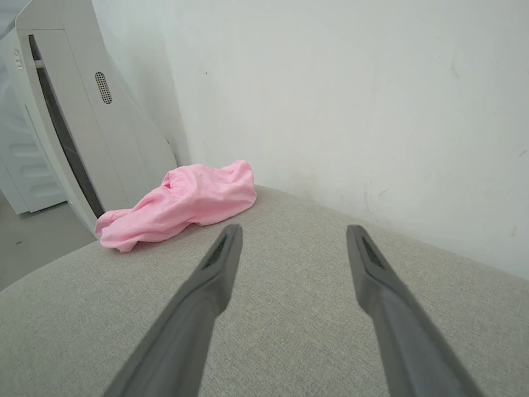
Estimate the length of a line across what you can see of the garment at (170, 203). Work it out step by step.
True span ≈ 29.4 cm
Edges: (95, 229), (253, 176)
Span in pixels = √((253 − 95)² + (229 − 176)²) = 167 px
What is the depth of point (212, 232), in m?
0.41
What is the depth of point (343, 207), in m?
0.64
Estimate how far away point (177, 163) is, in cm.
114.6
